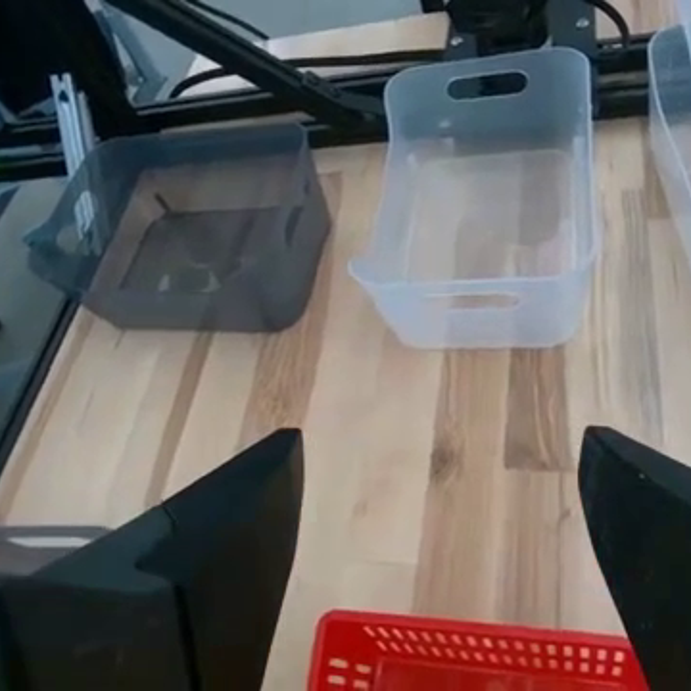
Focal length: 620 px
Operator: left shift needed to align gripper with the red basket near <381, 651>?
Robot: Yes.
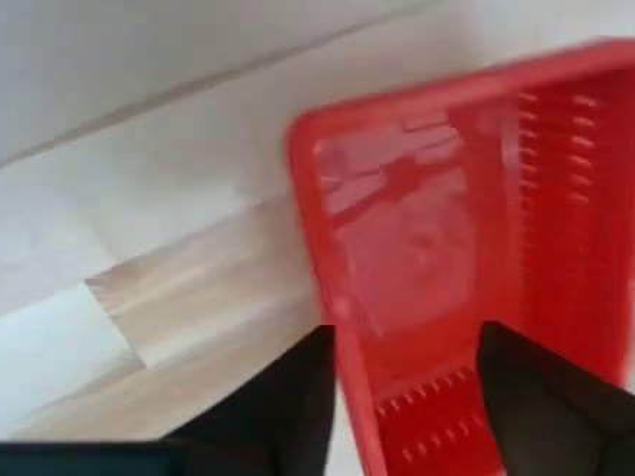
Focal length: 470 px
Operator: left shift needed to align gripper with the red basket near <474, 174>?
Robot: No.
